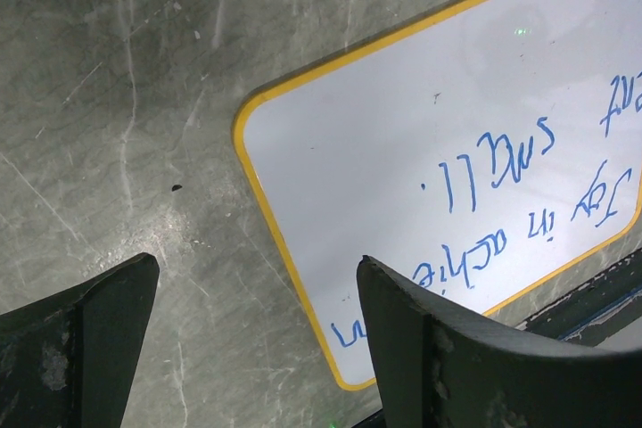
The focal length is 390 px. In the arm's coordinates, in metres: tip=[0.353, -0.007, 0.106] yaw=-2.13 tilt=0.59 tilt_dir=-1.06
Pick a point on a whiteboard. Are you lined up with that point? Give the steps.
Whiteboard: pixel (443, 155)
Spot straight below the gripper: (212, 188)
Offset right in the image: about 0.168 m
Offset up in the image: about 0.011 m
Image right, in the arm's axes = (cos(yaw), sin(yaw)) = (cos(-2.13), sin(-2.13)) = (-0.531, -0.848)
Image up, in the arm's axes = (-sin(yaw), cos(yaw)) = (0.848, -0.531)
Move = offset right * image right + offset up * image up = 0.168 * (-0.531, -0.848) + 0.011 * (0.848, -0.531) = (-0.080, -0.148) m
New position = tip + move = (0.353, -0.007) + (-0.080, -0.148) = (0.273, -0.155) m
Distance to move = sqrt((-0.080)^2 + (-0.148)^2) = 0.168 m
Lined up (within 0.02 m)? 0.168 >= 0.02, so no
